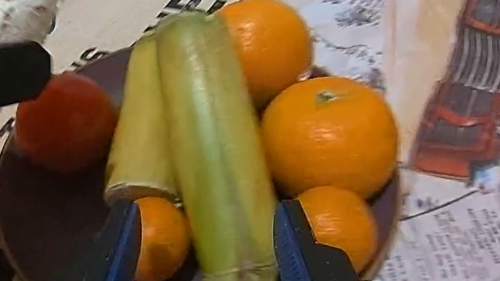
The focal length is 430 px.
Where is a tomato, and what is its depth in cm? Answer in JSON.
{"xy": [66, 123], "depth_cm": 18.4}
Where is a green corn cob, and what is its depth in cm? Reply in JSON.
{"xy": [217, 136], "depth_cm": 15.3}
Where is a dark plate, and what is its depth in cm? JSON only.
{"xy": [52, 205], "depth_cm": 18.7}
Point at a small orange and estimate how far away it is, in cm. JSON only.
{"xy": [158, 239], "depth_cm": 14.8}
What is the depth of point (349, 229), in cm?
13.8
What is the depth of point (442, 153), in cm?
19.7
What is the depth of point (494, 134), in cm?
19.8
